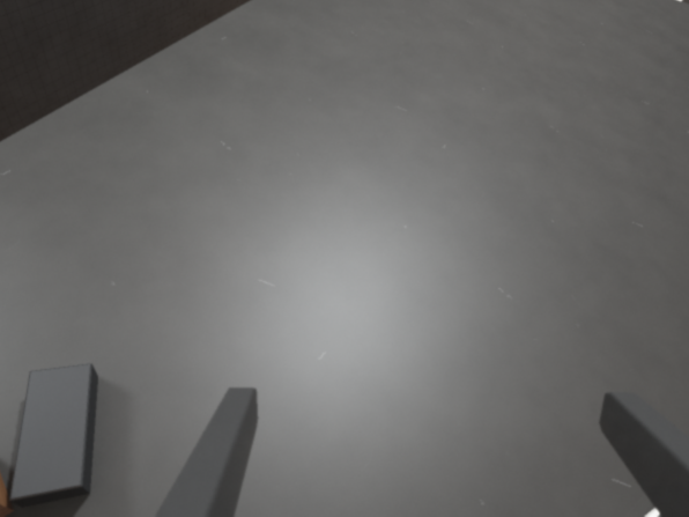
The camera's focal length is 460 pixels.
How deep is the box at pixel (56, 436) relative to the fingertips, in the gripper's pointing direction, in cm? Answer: 10.6 cm
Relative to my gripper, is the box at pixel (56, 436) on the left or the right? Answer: left
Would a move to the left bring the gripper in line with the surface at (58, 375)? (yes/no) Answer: yes
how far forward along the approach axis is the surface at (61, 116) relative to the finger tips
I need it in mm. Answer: 326 mm
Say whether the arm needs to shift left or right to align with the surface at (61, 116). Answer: left
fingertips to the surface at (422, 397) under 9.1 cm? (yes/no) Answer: no
